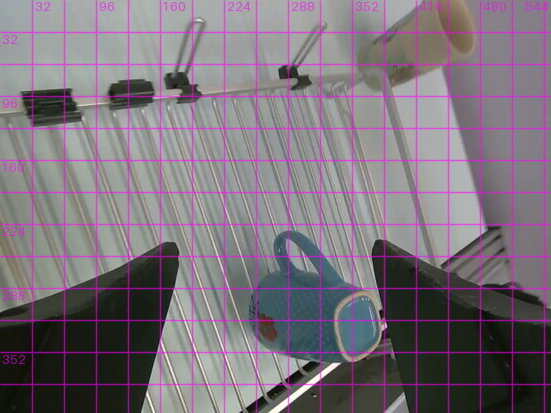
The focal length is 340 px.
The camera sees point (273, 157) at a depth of 41.0 centimeters.
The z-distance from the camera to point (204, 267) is 34.9 centimeters.
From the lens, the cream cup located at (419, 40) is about 43.2 centimeters away.
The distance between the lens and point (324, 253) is 44.2 centimeters.
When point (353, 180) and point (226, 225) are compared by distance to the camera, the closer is point (226, 225).
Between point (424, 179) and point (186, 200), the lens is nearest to point (186, 200).
